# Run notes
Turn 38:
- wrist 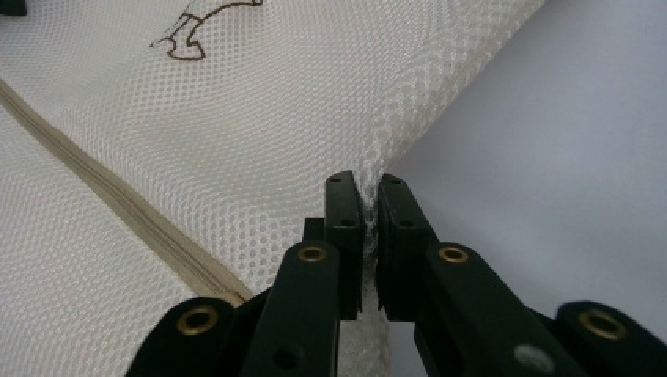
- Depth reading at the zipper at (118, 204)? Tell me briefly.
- Estimated at 0.172 m.
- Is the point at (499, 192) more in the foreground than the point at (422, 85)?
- Nope.
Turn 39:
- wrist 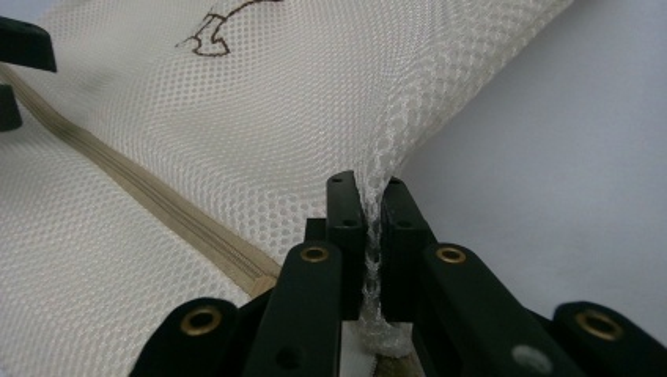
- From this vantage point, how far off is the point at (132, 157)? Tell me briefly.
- Maybe 0.185 m.
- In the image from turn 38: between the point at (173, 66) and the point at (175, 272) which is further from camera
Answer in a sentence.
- The farther one is the point at (173, 66).
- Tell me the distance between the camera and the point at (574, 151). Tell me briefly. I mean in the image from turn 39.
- Approximately 0.139 m.
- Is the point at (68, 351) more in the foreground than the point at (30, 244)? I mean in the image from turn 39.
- Yep.
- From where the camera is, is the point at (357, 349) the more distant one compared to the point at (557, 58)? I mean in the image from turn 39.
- Nope.
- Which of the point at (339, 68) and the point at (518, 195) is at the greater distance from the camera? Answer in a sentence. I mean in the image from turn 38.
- The point at (339, 68) is further away.
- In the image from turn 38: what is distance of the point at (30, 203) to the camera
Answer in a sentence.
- I'd estimate 0.188 m.
